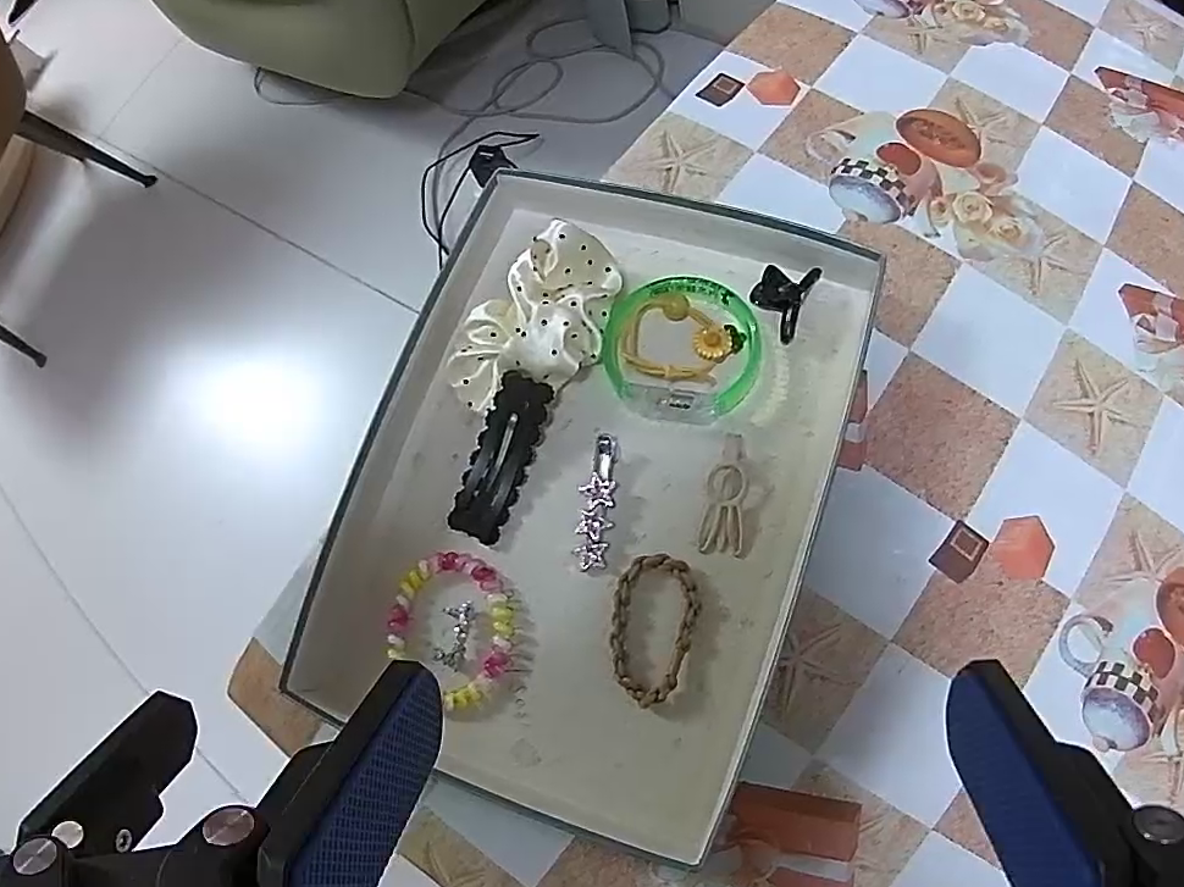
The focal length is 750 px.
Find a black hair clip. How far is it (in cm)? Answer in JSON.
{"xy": [518, 415], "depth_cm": 34.5}
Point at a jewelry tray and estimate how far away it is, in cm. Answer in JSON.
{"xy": [559, 746], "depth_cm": 31.9}
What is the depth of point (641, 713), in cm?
32.2
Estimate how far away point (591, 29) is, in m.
1.156
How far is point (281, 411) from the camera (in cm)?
101.9
